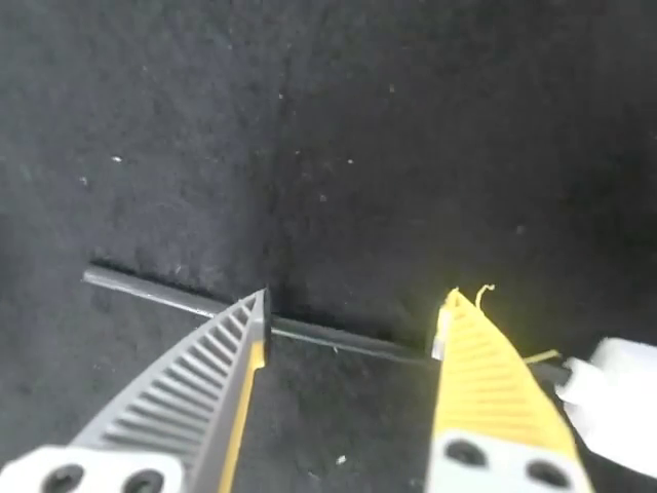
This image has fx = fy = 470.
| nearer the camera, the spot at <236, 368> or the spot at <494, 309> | the spot at <236, 368> |
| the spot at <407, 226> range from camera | 123 mm |
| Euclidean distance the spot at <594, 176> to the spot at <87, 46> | 129 mm |
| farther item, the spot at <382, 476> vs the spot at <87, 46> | the spot at <382, 476> |
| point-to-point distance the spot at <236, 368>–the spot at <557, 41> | 106 mm |
